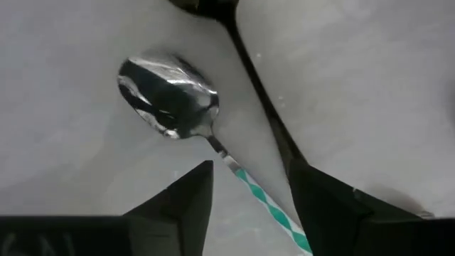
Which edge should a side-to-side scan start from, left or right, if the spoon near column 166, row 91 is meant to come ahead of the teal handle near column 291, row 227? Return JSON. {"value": "left"}
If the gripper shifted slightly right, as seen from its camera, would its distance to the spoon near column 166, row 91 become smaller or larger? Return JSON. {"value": "larger"}
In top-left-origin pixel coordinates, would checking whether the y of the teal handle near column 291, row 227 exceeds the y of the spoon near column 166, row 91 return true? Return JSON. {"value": "yes"}
